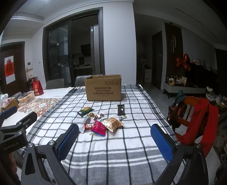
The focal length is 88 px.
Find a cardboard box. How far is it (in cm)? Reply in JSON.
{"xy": [103, 89], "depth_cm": 54.5}
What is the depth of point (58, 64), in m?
1.638
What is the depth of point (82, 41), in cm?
308.4
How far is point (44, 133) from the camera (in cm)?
29.0
